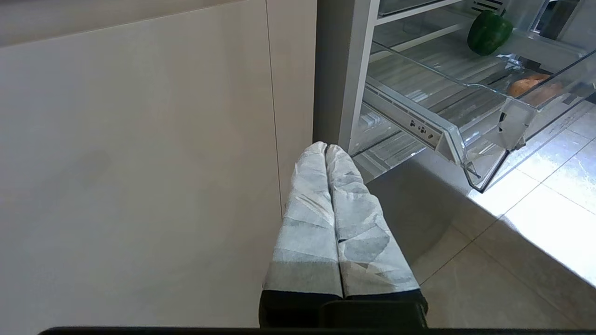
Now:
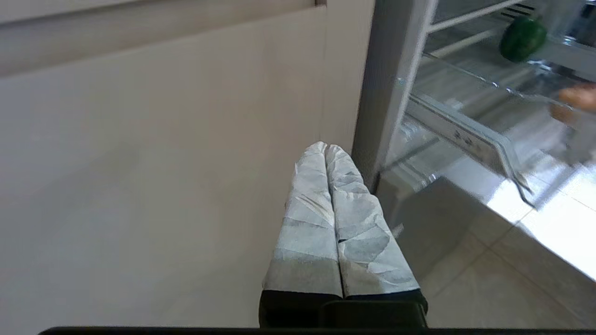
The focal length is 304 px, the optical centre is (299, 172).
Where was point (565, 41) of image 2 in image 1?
[530, 34]
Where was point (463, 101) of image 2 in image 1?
[428, 93]
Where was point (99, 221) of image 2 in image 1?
[44, 200]
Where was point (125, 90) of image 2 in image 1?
[57, 73]
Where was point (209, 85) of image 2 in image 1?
[145, 70]
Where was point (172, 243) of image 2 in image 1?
[125, 225]
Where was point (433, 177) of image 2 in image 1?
[395, 166]
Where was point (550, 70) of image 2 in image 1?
[519, 63]
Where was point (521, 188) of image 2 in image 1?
[469, 174]
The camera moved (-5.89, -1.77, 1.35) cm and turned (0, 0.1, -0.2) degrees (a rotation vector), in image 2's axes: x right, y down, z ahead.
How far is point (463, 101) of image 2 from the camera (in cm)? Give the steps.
Match in image 1: (428, 93)
Lens distortion: small
Without the rotation = (428, 93) rotated by (0, -0.1, 0.2) degrees = (428, 94)
Disparity in x = 428 - 463 = -35 px
Pixels from centre = 428 - 299 = 129 px
Depth = (focal length * move right - pixels from centre * move ahead) / disparity = (304 * (-5.89) - 129 * 1.35) / (-35) = (-1790.56 - 174.15) / (-35) = -1964.71 / (-35) = 56.1 cm
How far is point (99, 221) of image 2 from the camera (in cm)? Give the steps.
Match in image 1: (44, 200)
Lens distortion: small
Without the rotation = (44, 200) rotated by (0, -0.1, 0.2) degrees = (43, 199)
Disparity in x = 43 - 99 = -56 px
Pixels from centre = 43 - 299 = -256 px
Depth = (focal length * move right - pixels from centre * move ahead) / disparity = (304 * (-5.89) - (-256) * 1.35) / (-56) = (-1790.56 - (-345.6)) / (-56) = -1444.96 / (-56) = 25.8 cm
